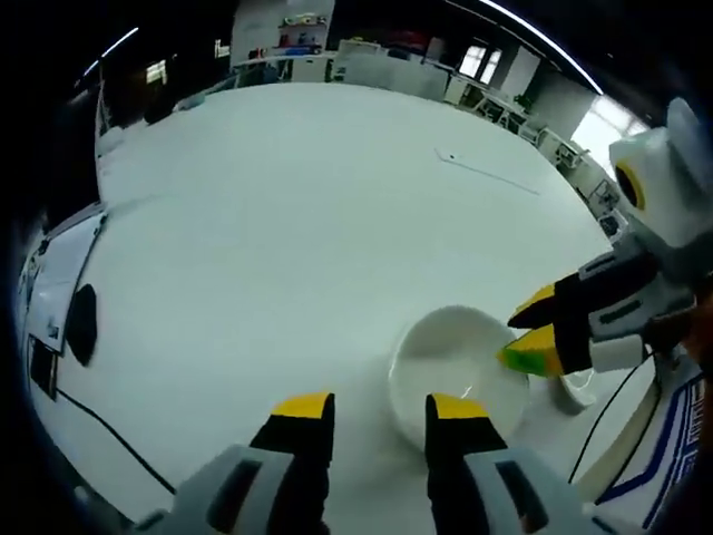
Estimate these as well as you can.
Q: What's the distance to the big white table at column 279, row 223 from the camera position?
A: 23.8 cm
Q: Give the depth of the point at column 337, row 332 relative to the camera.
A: 19.1 cm
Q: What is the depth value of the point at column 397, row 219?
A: 27.5 cm
